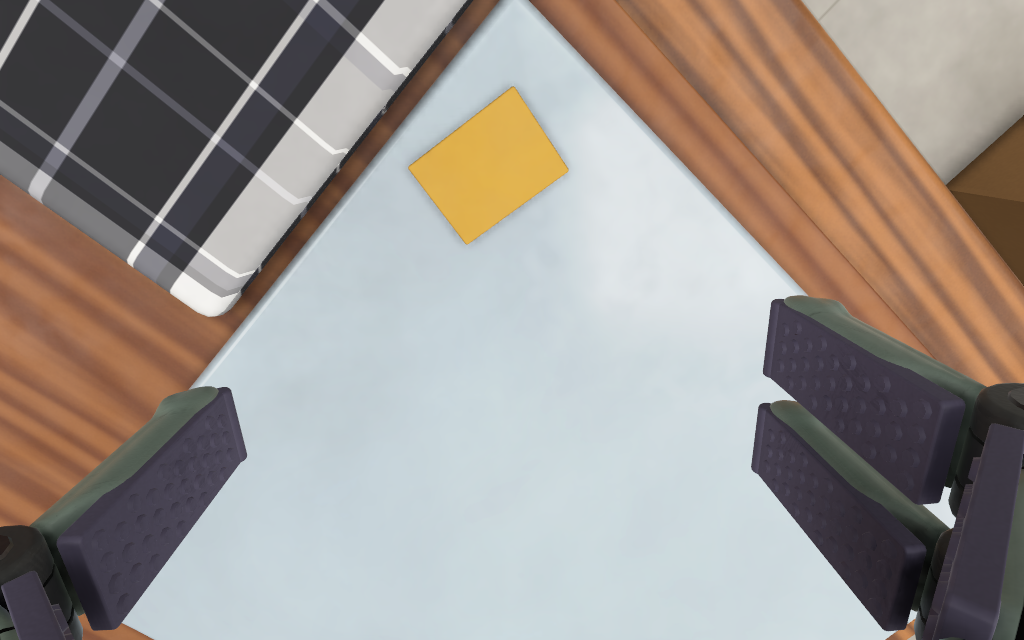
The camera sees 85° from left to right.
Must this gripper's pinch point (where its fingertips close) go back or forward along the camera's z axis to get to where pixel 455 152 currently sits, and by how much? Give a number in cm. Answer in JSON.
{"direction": "forward", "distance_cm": 20.7}

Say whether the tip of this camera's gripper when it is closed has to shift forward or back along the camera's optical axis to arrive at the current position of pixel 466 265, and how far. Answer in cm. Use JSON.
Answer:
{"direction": "forward", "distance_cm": 23.4}

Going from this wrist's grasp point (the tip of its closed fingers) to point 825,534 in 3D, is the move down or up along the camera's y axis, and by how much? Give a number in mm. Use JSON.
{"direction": "down", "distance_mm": 22}

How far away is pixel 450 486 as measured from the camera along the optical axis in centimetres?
42.3

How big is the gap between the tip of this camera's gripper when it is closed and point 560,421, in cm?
28.6

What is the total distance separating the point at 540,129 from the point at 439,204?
76 millimetres

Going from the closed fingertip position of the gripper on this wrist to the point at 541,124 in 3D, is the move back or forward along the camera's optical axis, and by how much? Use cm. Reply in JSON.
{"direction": "forward", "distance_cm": 20.6}

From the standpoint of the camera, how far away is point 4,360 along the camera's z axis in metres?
0.38

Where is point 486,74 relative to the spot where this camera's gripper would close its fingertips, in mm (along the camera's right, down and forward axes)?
(-13, -163, 195)

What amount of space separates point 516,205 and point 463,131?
0.178 feet

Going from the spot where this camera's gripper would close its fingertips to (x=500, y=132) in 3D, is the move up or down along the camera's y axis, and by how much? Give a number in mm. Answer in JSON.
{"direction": "up", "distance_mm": 132}

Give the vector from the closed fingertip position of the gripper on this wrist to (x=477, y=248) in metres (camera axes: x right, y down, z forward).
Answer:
(-0.020, -0.066, 0.231)

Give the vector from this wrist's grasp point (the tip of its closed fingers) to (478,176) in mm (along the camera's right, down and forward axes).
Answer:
(-19, -108, 212)

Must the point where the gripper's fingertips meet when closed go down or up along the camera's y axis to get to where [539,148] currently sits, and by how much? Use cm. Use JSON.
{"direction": "up", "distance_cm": 12.4}

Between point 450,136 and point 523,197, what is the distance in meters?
0.06

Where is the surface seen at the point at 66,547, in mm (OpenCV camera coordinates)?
(-64, 33, 80)

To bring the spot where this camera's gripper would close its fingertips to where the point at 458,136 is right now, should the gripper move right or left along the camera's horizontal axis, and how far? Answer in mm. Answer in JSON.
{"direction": "left", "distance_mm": 30}

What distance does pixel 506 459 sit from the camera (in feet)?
1.37

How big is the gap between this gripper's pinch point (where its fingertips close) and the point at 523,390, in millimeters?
270

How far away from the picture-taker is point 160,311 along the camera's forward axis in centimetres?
37.3
